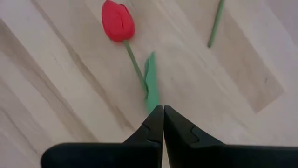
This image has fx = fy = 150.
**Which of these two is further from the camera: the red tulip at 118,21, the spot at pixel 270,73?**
the spot at pixel 270,73

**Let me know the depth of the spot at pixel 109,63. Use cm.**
approx. 18.8 cm

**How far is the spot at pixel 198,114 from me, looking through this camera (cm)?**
approx. 19.4 cm

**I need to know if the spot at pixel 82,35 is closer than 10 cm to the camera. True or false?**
false

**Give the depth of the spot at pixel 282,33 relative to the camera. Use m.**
approx. 0.193 m

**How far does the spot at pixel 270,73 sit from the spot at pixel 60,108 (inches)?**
approx. 10.9 in

